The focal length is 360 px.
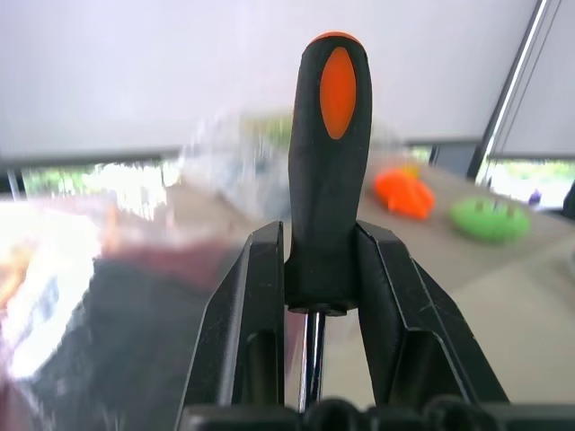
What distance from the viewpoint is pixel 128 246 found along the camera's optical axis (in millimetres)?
342

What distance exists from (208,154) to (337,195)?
481mm

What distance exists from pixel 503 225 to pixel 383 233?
44.7cm

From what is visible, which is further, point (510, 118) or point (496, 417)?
point (510, 118)

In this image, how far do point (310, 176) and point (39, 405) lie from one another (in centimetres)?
22.2

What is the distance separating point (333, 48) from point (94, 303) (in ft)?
0.863

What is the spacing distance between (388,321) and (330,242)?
27mm

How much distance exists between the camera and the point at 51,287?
282 millimetres

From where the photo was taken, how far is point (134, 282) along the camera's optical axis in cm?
29.5

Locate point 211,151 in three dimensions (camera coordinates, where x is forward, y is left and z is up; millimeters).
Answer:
(542, 116, 101)

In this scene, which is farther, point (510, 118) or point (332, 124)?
point (510, 118)

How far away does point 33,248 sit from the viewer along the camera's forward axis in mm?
328

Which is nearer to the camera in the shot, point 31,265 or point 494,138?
point 31,265

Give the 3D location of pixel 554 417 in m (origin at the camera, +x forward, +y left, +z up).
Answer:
(0.050, -0.038, -0.028)

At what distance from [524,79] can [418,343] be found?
3.380 feet

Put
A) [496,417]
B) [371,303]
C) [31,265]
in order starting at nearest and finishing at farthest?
[496,417], [371,303], [31,265]

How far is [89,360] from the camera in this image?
226 mm

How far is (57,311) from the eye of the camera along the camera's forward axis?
10.20 inches

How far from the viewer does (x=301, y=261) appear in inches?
3.45

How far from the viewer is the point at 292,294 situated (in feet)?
0.277

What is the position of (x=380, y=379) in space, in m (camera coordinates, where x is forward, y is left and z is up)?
(0.069, -0.018, -0.032)

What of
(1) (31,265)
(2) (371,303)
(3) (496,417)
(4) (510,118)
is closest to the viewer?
(3) (496,417)

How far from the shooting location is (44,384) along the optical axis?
21.1 centimetres
